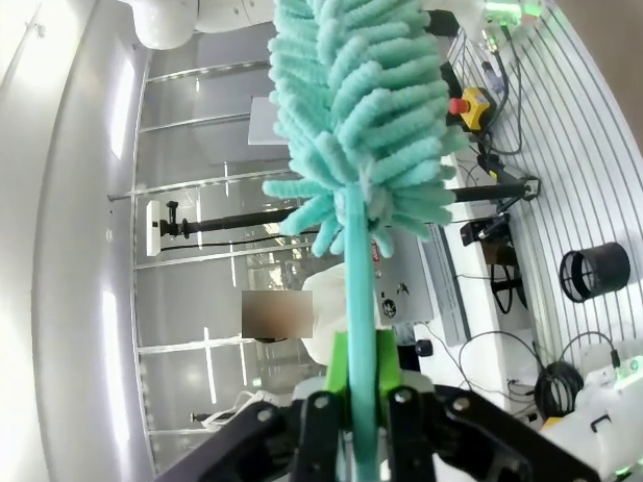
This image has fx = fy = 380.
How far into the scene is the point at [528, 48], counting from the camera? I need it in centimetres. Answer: 56 cm
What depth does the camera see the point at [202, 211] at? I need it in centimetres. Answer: 298 cm
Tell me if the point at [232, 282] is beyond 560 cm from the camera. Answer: no
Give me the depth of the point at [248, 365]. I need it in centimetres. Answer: 266 cm
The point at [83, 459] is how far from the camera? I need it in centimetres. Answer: 167 cm
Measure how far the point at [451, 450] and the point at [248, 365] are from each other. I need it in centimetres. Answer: 277 cm
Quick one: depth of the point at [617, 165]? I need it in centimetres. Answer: 42 cm
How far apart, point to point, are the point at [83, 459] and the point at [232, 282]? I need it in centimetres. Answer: 168 cm
